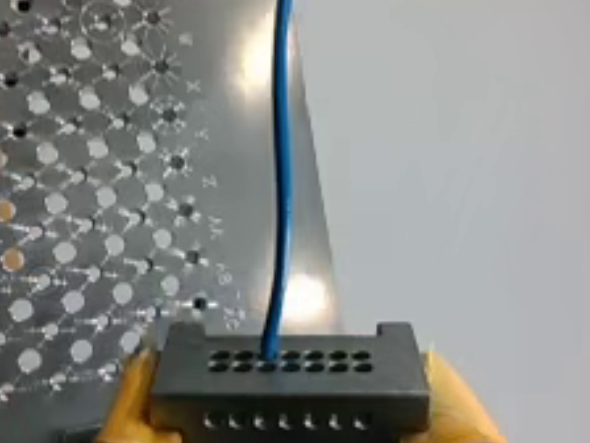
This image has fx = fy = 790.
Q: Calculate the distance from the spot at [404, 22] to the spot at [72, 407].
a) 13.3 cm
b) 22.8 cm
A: b
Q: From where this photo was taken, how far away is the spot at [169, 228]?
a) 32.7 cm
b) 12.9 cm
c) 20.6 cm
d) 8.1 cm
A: a
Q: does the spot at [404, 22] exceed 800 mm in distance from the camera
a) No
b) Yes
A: a
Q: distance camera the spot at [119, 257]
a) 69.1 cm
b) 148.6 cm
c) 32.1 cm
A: c
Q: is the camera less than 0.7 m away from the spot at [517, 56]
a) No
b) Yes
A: b
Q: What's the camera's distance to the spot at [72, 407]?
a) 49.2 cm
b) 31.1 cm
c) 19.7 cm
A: b
